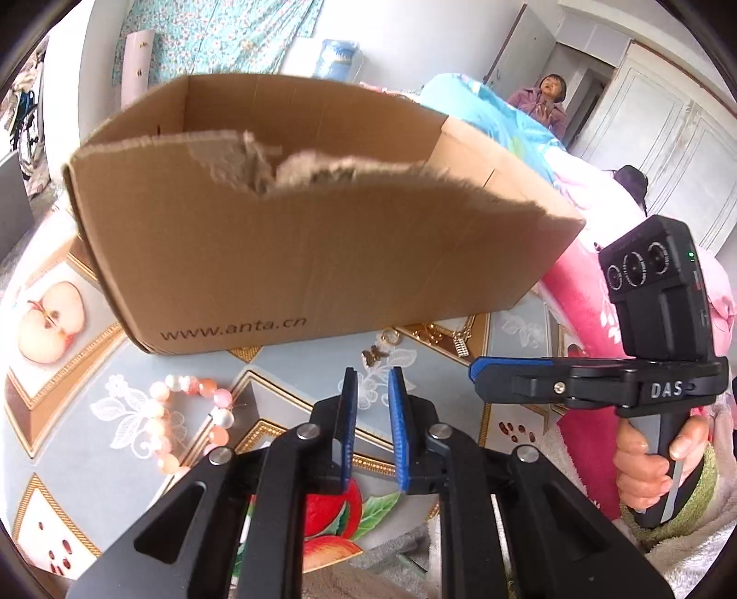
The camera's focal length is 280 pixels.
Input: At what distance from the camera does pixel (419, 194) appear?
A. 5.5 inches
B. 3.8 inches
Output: B. 3.8 inches
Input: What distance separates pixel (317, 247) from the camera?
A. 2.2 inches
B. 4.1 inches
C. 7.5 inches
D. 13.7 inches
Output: B. 4.1 inches
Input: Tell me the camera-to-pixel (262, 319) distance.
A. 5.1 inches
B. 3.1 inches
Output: A. 5.1 inches
